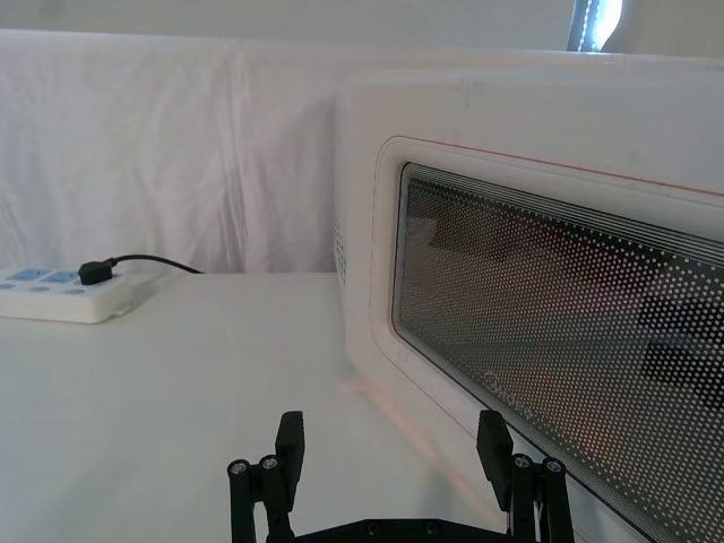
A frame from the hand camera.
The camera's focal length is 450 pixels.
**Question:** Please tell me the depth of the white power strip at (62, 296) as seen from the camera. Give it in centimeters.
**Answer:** About 46.6 centimetres from the camera.

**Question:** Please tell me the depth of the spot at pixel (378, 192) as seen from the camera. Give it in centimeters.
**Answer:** About 30.3 centimetres from the camera.

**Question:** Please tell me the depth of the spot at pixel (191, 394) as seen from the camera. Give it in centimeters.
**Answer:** About 36.9 centimetres from the camera.

